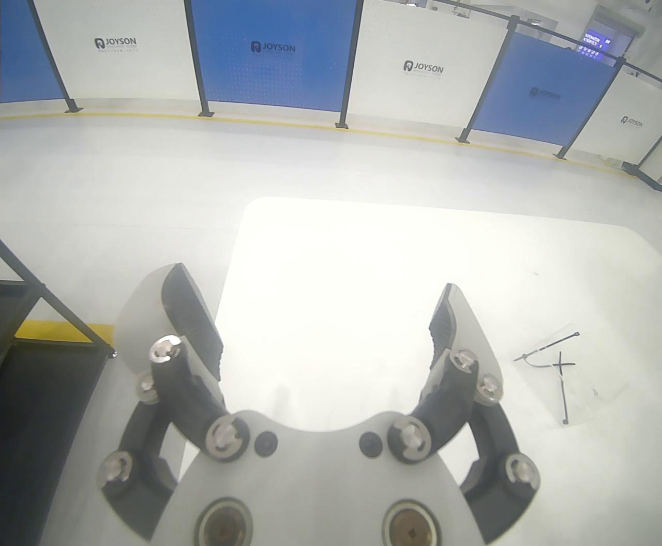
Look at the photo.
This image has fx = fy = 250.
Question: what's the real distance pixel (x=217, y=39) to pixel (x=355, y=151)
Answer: approx. 160.4 cm

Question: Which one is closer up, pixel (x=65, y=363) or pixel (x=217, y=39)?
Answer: pixel (x=65, y=363)

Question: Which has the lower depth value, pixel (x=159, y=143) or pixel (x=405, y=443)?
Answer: pixel (x=405, y=443)

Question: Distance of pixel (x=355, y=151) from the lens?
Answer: approx. 233.0 cm

